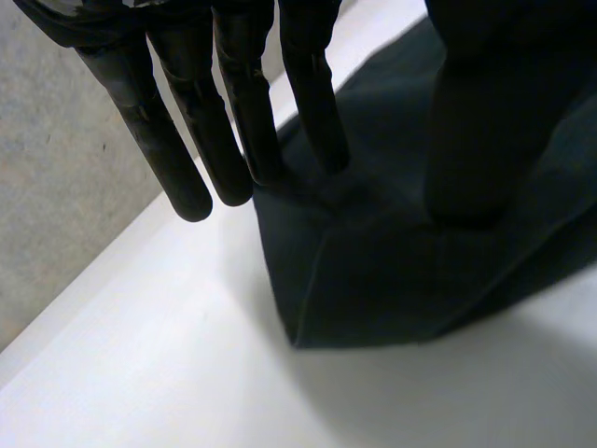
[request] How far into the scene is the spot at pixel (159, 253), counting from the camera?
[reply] 35.3 cm
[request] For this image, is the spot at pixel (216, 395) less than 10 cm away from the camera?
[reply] no
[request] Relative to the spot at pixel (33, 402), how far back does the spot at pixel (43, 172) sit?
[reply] 19.0 cm
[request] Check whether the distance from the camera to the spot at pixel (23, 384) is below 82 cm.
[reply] yes
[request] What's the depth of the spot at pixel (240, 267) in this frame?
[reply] 23.0 cm
